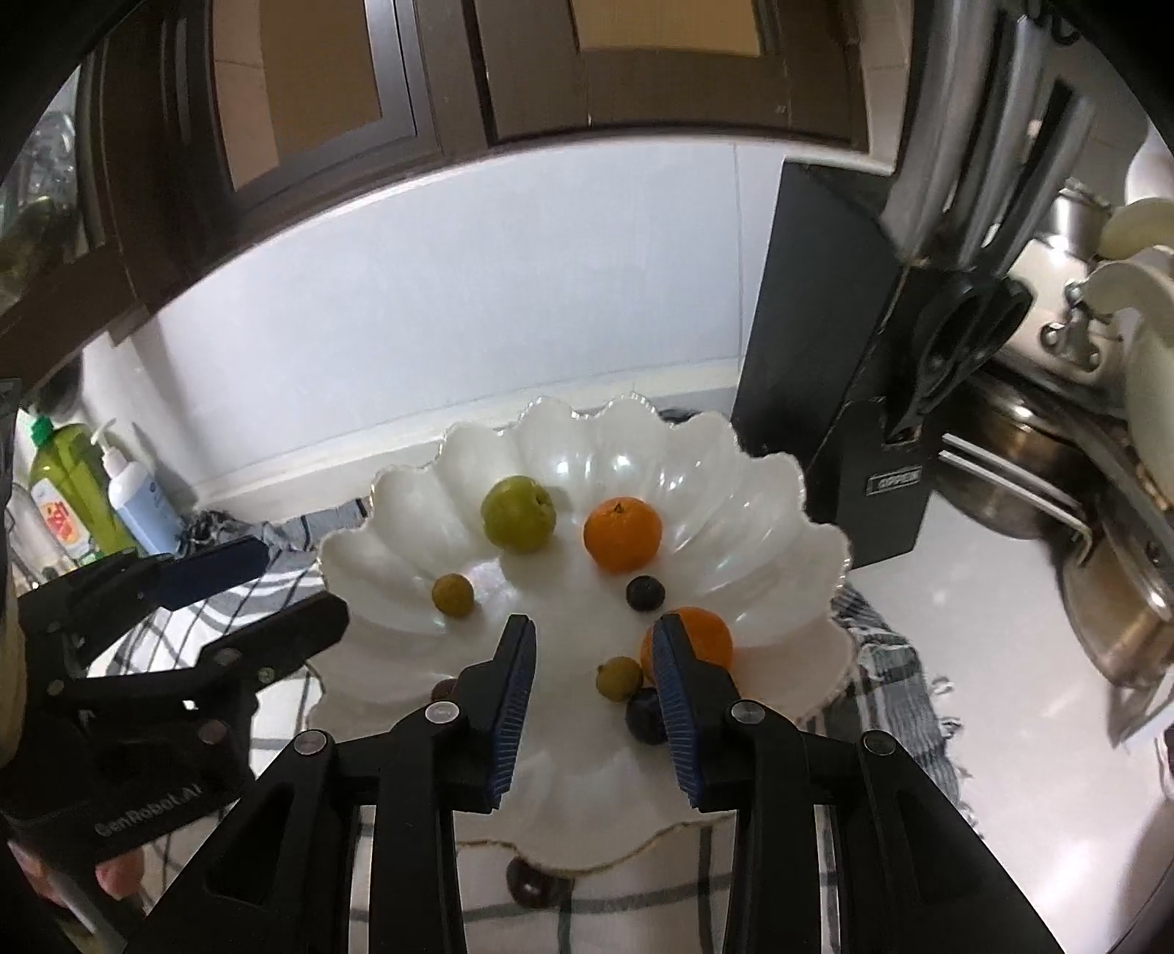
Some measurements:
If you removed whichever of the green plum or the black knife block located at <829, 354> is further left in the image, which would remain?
the black knife block
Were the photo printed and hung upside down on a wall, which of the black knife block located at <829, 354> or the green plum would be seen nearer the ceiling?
the green plum
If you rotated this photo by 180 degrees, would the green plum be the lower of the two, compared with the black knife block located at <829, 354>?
no
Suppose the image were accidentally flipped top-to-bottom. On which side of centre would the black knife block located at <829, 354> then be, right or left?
right
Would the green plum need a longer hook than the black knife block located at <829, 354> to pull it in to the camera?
yes
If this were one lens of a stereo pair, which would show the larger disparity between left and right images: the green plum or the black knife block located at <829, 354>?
the black knife block
